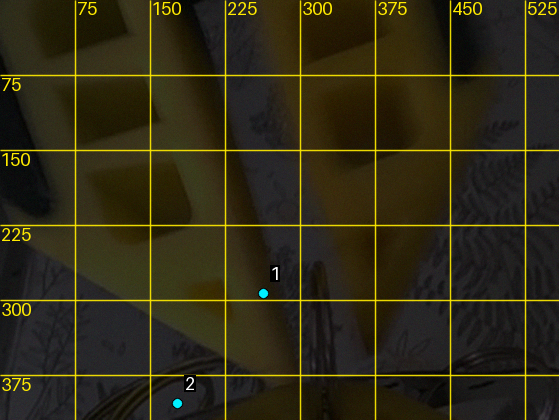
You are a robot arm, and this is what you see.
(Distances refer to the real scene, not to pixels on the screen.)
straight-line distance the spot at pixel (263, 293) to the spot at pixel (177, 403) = 19.9 cm
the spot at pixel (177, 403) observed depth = 28.2 cm
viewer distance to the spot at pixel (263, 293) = 9.5 cm
